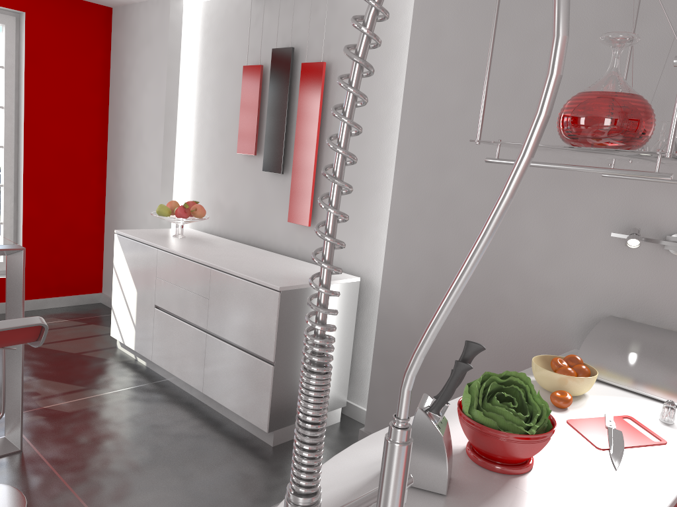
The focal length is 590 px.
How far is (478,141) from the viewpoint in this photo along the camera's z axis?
1.42 meters

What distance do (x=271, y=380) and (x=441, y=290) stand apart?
3.23ft

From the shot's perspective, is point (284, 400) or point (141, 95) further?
point (141, 95)

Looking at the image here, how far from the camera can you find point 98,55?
16.4 feet

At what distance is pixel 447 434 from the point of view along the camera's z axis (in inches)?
49.5

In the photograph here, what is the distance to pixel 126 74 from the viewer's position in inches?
192

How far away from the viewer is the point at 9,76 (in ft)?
15.2

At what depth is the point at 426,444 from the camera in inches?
48.1

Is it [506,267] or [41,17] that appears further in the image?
[41,17]

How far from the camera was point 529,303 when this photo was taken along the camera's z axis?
2.52 m

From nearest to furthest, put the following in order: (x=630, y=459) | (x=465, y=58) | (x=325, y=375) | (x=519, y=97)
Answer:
1. (x=325, y=375)
2. (x=630, y=459)
3. (x=519, y=97)
4. (x=465, y=58)

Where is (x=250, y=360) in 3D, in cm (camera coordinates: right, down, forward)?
(-47, 57, 313)

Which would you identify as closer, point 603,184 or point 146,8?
point 603,184

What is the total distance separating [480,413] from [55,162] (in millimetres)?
4619

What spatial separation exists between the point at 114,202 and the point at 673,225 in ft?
14.5

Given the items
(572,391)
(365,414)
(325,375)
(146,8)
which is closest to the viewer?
(325,375)

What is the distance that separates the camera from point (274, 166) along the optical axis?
387 cm

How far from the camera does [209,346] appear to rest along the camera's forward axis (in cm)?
339

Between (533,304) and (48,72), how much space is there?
4.23 meters

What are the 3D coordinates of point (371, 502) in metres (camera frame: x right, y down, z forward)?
(0.04, 0.31, 0.74)

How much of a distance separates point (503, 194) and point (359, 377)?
3156 millimetres

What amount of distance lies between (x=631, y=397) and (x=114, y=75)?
4709mm

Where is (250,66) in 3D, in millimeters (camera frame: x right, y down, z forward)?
(-602, -1277, 3996)
